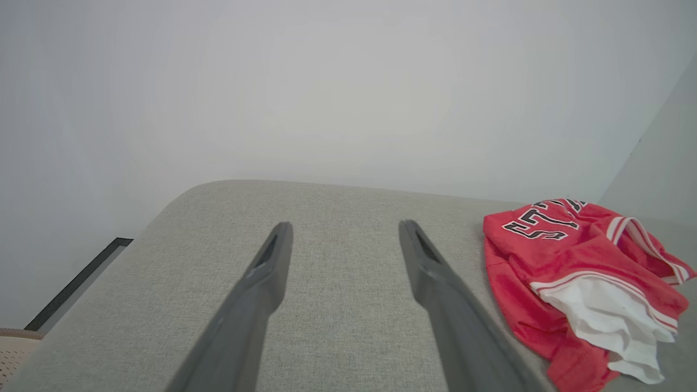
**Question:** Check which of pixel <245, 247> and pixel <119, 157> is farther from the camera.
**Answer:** pixel <119, 157>

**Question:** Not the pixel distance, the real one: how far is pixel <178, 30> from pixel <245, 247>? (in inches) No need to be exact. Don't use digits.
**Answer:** eighteen inches

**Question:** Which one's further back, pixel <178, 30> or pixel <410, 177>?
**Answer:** pixel <410, 177>

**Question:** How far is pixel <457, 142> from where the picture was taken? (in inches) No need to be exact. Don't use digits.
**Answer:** twenty-five inches

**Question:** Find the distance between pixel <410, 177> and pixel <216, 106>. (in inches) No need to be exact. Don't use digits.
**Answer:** nineteen inches

